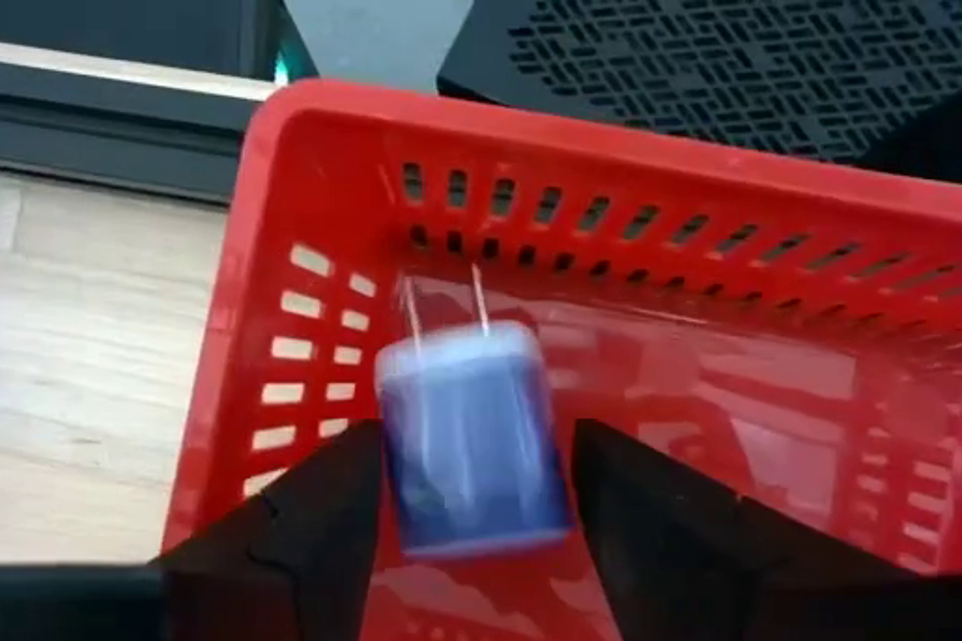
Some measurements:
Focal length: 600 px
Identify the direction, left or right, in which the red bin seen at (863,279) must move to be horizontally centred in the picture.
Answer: left
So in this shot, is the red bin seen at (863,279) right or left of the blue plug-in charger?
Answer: right
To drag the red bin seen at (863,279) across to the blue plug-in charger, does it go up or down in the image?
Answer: down
